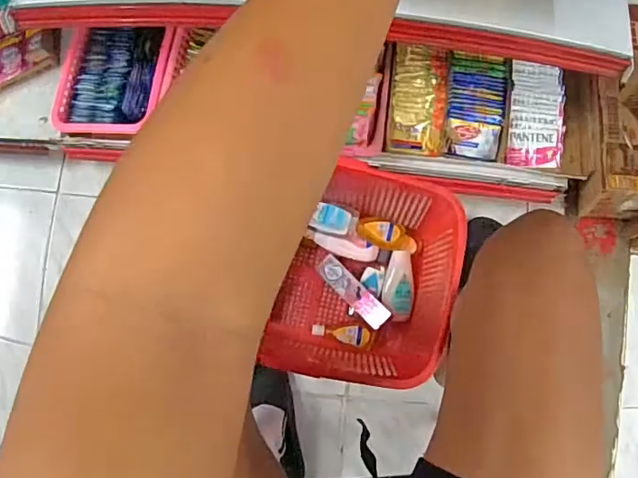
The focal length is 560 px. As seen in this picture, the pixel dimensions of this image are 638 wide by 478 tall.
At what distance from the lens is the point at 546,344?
0.373 meters

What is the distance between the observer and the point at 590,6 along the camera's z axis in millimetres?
643

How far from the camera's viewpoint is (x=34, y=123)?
2.967 feet

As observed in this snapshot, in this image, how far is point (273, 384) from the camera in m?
0.898

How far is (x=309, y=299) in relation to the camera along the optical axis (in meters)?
0.953

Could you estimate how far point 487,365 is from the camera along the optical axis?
0.393 meters

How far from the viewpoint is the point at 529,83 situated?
857 millimetres

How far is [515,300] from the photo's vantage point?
0.390m
